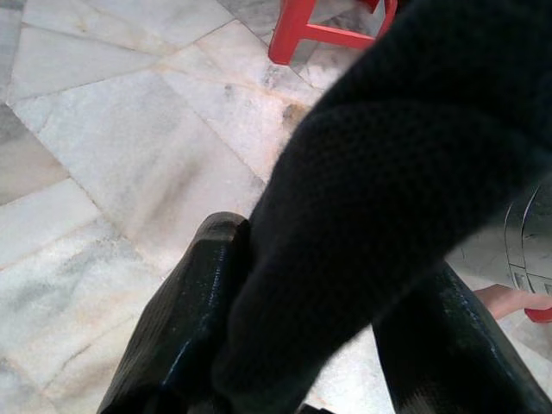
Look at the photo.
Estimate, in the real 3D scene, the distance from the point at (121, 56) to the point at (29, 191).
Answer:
0.400m.
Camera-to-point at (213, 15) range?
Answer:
0.989m.
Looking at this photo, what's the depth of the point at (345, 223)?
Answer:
0.063m.
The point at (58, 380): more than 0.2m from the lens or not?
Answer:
Yes.
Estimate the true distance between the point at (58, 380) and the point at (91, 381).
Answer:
0.055m.
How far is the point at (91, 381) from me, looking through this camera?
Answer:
0.613m.
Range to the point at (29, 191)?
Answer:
0.710m.
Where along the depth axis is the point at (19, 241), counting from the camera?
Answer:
0.671m.
